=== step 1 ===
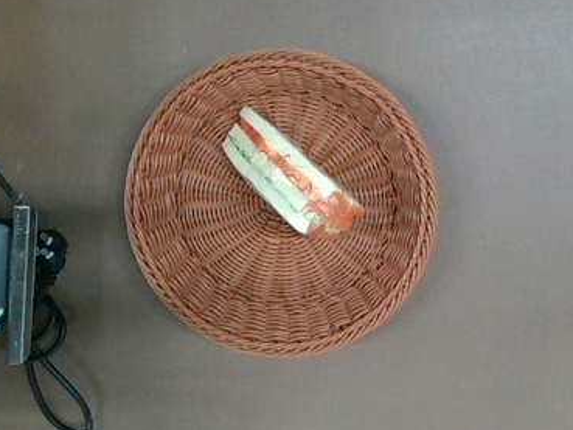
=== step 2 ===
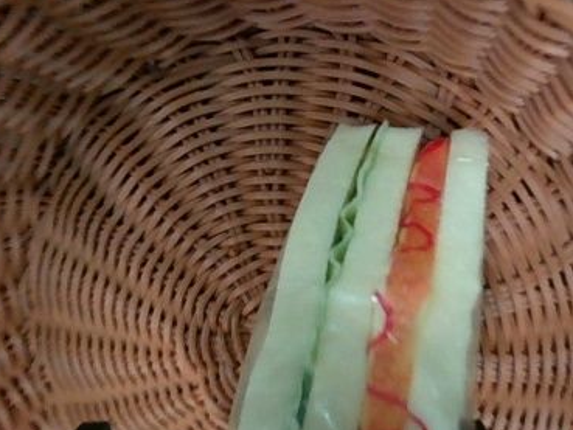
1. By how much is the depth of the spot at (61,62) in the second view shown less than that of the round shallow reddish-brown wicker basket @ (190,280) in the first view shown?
411 mm
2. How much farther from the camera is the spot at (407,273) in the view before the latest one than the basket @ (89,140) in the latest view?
348 mm
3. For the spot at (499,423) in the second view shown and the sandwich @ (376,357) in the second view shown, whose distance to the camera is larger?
The spot at (499,423) in the second view shown
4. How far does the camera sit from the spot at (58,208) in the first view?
650 mm
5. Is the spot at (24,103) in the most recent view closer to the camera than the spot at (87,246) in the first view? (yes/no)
Yes
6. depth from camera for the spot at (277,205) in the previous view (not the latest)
576 mm
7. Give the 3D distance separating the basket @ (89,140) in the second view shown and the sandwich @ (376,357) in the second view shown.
139 mm
